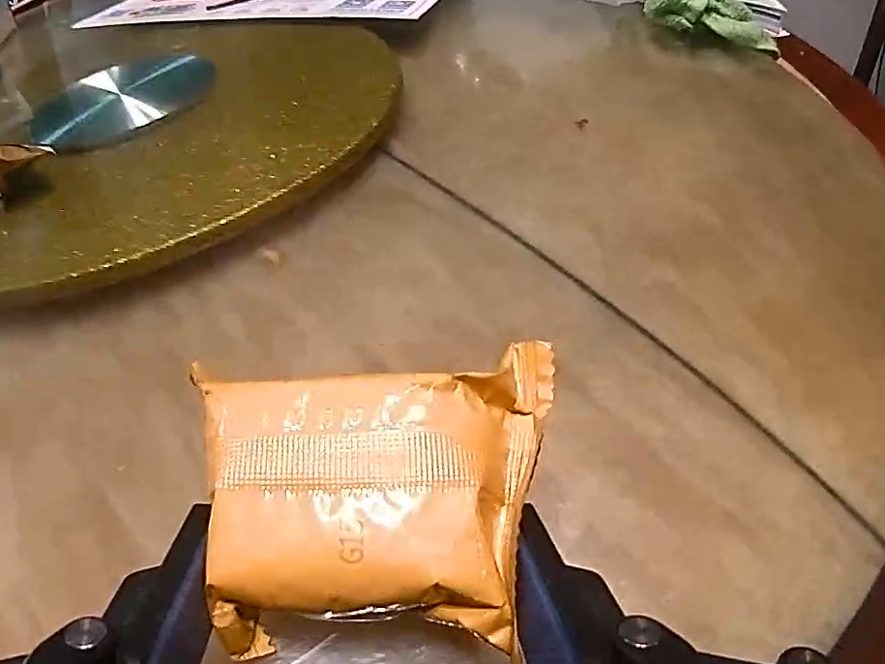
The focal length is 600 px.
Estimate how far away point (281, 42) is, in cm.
34.3
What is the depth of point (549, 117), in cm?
29.3
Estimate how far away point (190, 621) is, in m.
0.089
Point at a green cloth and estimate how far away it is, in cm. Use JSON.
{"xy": [699, 4], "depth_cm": 34.4}
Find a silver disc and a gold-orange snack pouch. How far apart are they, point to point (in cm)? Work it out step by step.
Silver disc: pixel (124, 91), depth ≈ 30.8 cm
Gold-orange snack pouch: pixel (370, 483), depth ≈ 10.3 cm
Gap in the image plane ≈ 23.1 cm
Depth gap = 30.8 − 10.3 = 20.5 cm
Distance = √(gap in the image plane² + depth gap²) = √(23.1² + 20.5²) = 30.9 cm
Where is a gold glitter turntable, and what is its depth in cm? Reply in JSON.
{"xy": [216, 173], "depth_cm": 24.7}
